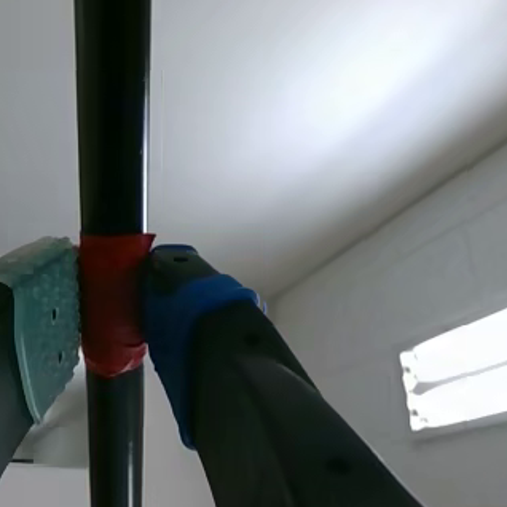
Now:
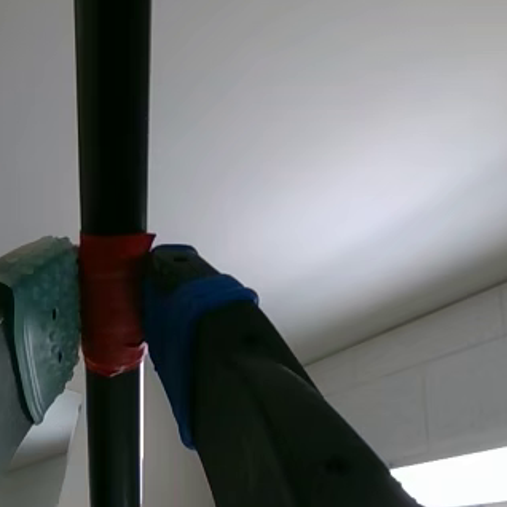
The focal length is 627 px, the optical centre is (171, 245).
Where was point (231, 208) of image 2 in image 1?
[236, 106]
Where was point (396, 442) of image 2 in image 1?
[446, 306]
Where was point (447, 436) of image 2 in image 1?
[496, 290]
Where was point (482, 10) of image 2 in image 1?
out of view
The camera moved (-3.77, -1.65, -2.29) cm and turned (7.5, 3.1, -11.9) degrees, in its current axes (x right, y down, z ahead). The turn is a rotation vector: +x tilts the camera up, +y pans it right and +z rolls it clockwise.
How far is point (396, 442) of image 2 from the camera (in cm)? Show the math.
Same point in image 1: (446, 306)
Lens distortion: small
Corrected for the turn = (446, 306) rotated by (-7.5, -3.1, 11.9) degrees = (387, 440)
Parallax in x = 387 - 396 = -9 px, too small to triangulate
Depth ≈ 215.0 cm
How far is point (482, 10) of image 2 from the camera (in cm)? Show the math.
Same point in image 1: out of view, so can't triangulate
Depth ≈ 127.1 cm
